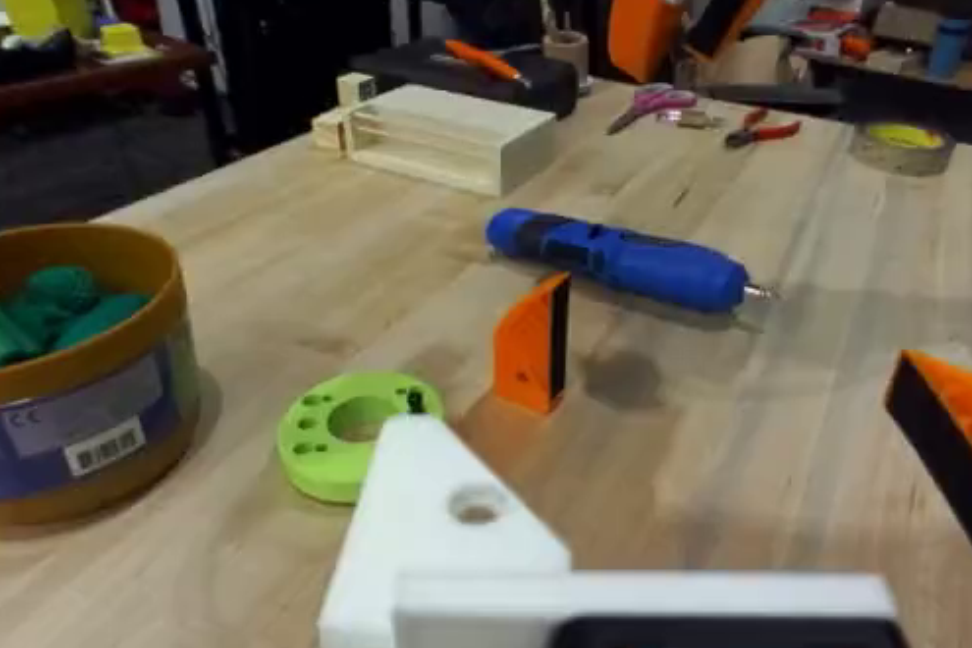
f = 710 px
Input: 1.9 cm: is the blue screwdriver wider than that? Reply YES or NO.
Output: YES.
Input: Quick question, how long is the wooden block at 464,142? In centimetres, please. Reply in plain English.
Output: The actual length of the wooden block at 464,142 is close to 21.2 cm.
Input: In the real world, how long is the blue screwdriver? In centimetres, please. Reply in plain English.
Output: Measured end to end, the blue screwdriver is approximately 22.3 cm.
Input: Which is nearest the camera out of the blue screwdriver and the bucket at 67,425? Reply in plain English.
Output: Of the blue screwdriver and the bucket at 67,425, the shallower in depth is the bucket.
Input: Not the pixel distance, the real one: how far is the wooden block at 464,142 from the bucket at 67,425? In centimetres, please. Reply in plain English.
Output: The wooden block at 464,142 and the bucket at 67,425 are 43.9 cm apart.
